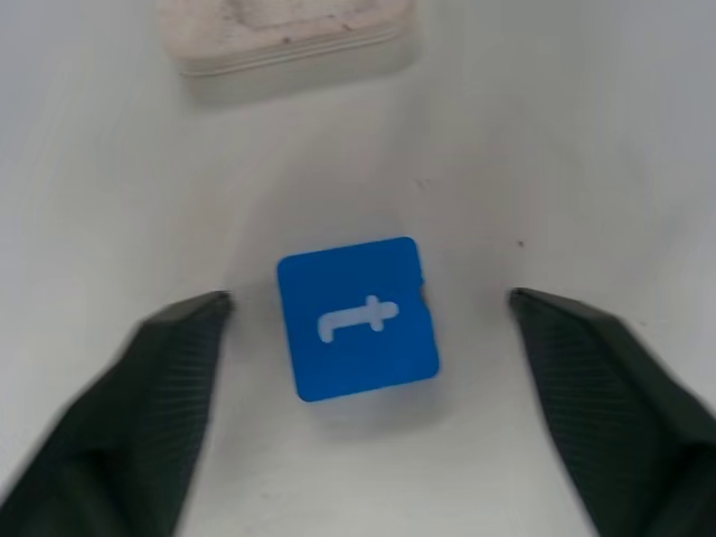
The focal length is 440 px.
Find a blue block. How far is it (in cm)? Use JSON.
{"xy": [356, 316], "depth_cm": 9.5}
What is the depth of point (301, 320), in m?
0.094
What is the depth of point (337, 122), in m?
0.108
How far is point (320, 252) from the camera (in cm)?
9.8
